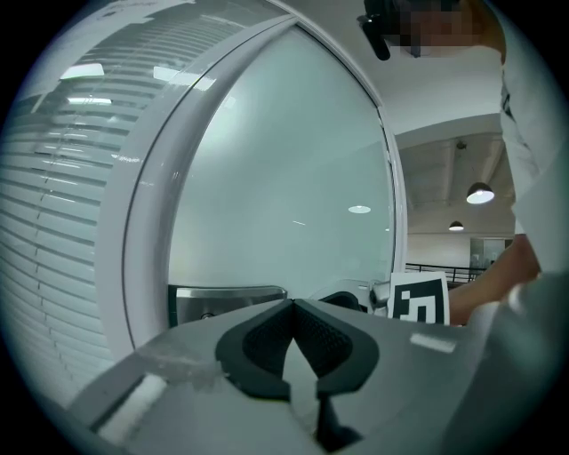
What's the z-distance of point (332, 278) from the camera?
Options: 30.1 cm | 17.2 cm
30.1 cm
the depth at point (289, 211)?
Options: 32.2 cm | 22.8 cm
22.8 cm
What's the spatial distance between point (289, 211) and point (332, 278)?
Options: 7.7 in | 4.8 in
7.7 in
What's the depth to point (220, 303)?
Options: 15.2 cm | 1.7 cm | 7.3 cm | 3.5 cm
15.2 cm
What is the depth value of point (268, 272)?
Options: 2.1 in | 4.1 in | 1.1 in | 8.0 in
8.0 in
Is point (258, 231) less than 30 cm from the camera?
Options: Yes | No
Yes
